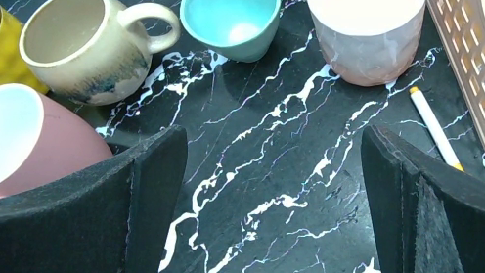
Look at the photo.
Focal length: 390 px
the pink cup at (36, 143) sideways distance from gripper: left 0.168 m
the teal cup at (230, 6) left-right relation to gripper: left
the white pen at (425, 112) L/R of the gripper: right
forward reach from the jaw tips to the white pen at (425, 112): 0.100 m
